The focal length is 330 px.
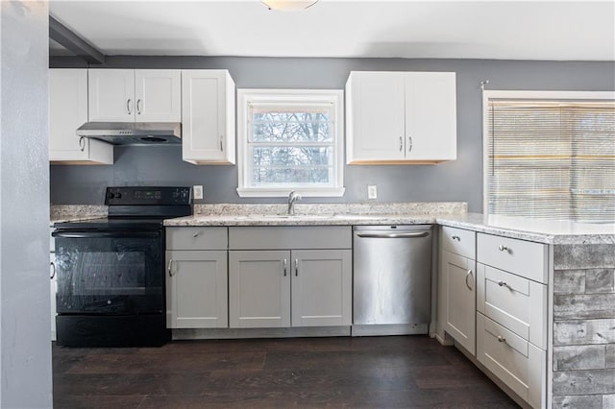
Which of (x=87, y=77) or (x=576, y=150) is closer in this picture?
(x=87, y=77)

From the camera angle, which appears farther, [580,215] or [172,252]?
[580,215]

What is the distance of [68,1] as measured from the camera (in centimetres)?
218

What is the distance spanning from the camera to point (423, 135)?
273cm

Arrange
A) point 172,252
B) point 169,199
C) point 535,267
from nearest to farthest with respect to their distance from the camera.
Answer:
point 535,267 < point 172,252 < point 169,199

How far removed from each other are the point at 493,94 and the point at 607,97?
1.10m

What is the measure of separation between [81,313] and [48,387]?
5.82ft

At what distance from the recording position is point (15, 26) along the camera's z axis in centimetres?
72

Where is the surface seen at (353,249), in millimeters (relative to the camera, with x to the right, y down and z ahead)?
(335, 328, 2434)

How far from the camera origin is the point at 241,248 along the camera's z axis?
240 cm

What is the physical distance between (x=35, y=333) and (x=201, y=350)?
1680 millimetres

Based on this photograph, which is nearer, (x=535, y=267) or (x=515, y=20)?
(x=535, y=267)

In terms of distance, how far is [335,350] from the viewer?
7.52 feet

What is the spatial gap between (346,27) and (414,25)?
0.51 meters

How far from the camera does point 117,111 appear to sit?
104 inches

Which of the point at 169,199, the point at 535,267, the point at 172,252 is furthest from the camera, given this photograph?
the point at 169,199

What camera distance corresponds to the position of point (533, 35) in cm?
266

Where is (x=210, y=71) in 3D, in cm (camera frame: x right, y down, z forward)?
(-77, -106, 265)

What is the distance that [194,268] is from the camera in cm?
240

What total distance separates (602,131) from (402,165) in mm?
1953

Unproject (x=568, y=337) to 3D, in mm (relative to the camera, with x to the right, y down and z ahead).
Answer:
(1097, 560, 1394)

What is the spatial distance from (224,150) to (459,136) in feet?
7.04

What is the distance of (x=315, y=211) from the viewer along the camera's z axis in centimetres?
302
